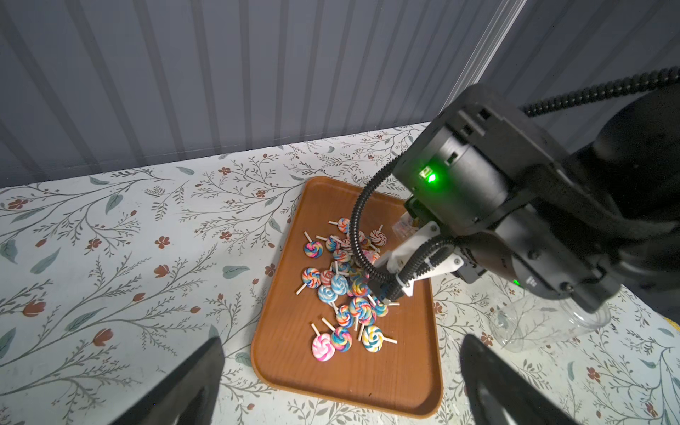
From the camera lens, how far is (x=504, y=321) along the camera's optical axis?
0.347 metres

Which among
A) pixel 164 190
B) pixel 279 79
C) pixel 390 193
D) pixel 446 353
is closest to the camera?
pixel 446 353

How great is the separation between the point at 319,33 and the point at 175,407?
1.480ft

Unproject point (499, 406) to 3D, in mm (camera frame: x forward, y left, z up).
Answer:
(72, -48, -55)

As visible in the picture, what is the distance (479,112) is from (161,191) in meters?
0.407

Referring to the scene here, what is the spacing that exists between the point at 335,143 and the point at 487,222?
0.437 meters

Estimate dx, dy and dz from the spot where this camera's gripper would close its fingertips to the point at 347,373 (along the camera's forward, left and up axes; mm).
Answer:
(172, -8, -119)

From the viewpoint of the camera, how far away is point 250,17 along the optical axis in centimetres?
32.1

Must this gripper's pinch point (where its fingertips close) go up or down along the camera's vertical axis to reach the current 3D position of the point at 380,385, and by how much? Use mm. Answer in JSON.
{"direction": "down", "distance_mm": 132}

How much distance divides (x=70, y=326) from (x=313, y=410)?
0.254 metres

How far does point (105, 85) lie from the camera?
0.293 meters

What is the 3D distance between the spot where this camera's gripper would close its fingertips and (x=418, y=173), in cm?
9.2

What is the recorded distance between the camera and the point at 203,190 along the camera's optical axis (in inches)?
14.56

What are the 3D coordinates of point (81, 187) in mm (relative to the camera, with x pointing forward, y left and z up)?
(324, 353, 31)

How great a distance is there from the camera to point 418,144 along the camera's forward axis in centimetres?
13.5

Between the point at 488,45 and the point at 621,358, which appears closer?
the point at 621,358

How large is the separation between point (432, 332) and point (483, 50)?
661mm

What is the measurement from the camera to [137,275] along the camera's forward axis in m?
0.278

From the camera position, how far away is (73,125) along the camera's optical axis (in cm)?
30.3

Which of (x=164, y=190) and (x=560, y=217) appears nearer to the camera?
(x=560, y=217)

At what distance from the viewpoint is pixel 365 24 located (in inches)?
16.30

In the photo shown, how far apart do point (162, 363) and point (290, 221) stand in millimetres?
212

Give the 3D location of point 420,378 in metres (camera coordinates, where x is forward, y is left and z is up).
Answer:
(0.284, -0.096, -0.186)

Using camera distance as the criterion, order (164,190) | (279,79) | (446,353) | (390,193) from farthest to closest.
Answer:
(390,193)
(279,79)
(164,190)
(446,353)

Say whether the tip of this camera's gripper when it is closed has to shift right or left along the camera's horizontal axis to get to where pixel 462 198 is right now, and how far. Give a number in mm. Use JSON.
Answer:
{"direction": "right", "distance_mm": 67}

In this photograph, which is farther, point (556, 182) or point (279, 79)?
point (279, 79)

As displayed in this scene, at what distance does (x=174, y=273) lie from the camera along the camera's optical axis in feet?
0.945
